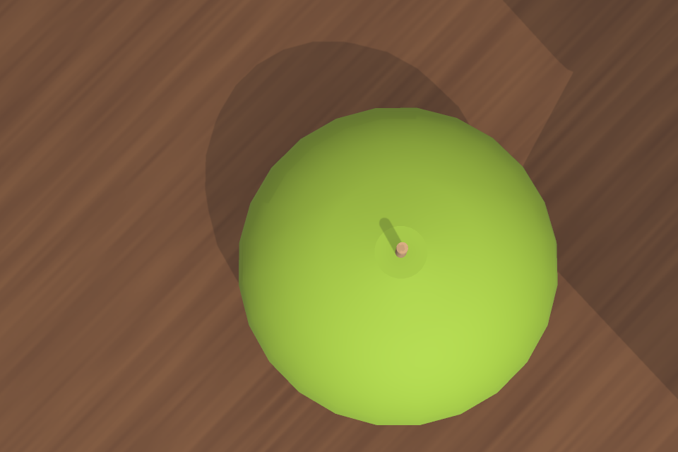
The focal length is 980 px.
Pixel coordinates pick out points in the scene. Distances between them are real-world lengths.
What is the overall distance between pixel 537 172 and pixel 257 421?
0.367 feet

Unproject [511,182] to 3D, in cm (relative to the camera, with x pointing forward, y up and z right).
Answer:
(23.2, 1.0, 4.1)

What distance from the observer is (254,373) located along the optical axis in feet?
0.955

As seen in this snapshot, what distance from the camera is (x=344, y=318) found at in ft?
0.723

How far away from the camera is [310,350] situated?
0.227m

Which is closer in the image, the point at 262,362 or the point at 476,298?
the point at 476,298

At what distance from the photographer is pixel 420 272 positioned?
217mm

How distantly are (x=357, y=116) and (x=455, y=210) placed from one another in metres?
0.039

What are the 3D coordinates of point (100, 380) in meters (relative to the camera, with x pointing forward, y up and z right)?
(0.292, -0.046, -0.071)

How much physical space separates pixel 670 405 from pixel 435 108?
112mm

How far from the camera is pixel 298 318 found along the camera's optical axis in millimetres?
226

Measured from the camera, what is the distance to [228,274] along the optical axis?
0.295 metres

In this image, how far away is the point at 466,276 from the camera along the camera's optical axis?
0.718 feet

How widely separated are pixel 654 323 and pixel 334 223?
0.391 feet

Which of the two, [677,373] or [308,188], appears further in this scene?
[677,373]

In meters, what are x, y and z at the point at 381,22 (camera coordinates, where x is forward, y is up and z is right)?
(0.302, 0.063, 0.013)

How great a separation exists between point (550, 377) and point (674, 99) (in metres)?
0.092

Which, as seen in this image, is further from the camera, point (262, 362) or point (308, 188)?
point (262, 362)

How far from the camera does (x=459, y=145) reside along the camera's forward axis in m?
0.231

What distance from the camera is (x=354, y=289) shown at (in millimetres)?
219

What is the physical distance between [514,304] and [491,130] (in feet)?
0.283
